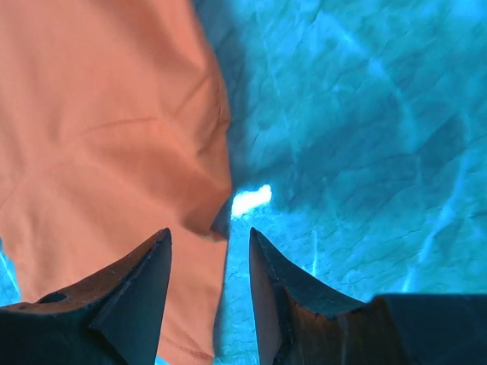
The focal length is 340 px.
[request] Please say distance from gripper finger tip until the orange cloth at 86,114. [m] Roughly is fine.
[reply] 0.09 meters
